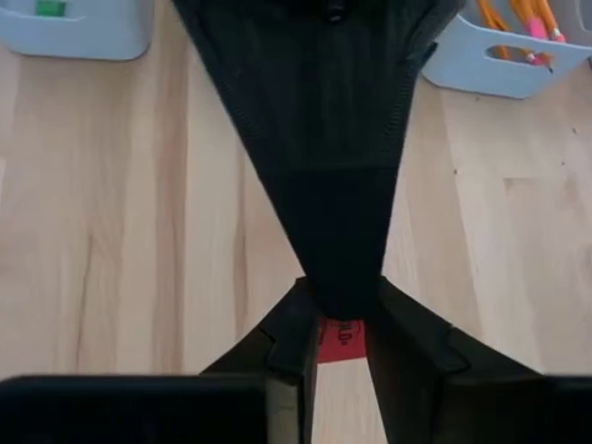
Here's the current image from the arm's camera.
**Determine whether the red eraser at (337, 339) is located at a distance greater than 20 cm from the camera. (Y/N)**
N

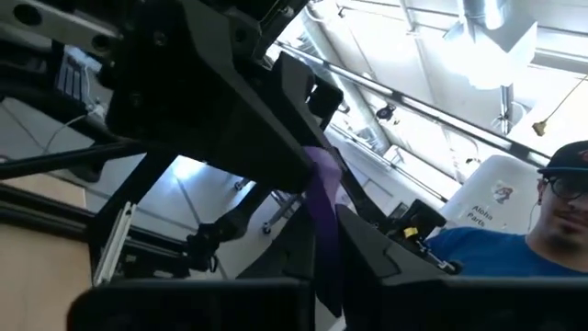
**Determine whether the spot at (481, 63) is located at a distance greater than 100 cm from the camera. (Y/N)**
Y

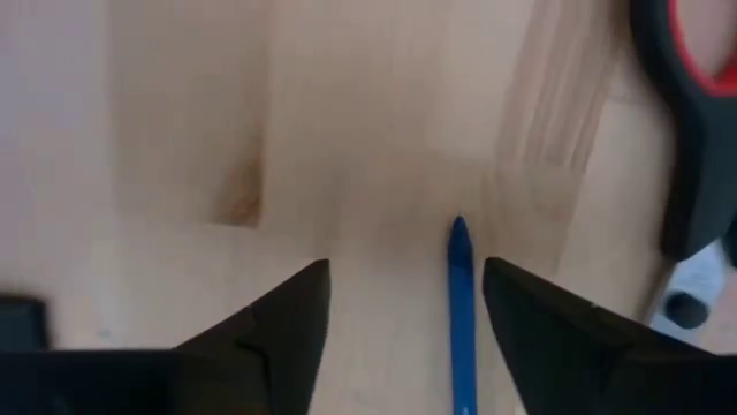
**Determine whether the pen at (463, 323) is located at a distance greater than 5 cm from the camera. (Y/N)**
Y

